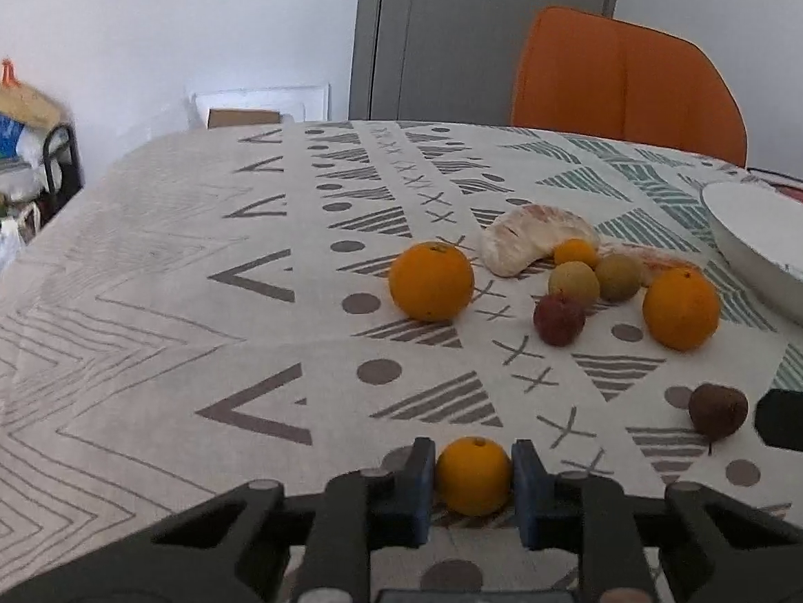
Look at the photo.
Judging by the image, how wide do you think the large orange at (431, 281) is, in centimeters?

3.8

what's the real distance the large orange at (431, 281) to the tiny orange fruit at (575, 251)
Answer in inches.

3.7

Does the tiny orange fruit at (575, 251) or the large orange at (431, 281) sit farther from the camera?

tiny orange fruit

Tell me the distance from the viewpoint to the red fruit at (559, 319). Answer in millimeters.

230

